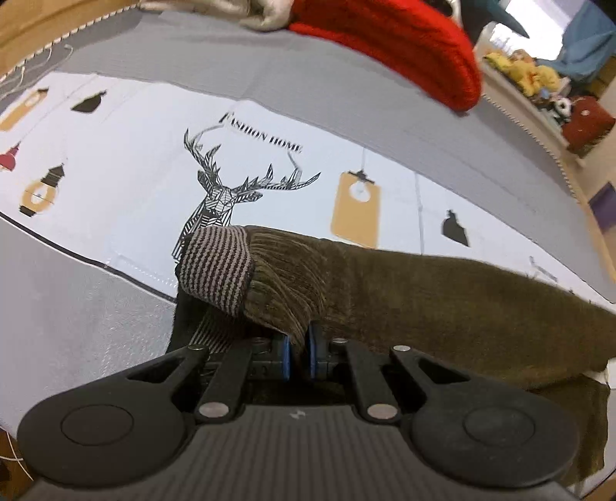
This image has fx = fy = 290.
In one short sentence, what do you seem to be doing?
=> I seem to be gripping and handling a dark olive-brown piece of fabric, perhaps to fold or move it.
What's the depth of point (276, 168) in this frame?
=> 34.6 centimeters
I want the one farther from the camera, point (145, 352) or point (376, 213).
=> Point (376, 213)
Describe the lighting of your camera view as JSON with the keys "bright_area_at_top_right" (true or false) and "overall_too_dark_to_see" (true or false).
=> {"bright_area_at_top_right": true, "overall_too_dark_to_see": false}
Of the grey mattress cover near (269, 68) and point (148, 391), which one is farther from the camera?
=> The grey mattress cover near (269, 68)
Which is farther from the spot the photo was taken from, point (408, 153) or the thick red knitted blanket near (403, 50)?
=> The thick red knitted blanket near (403, 50)
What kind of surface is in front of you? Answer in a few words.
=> A grey fabric-covered bed or mattress
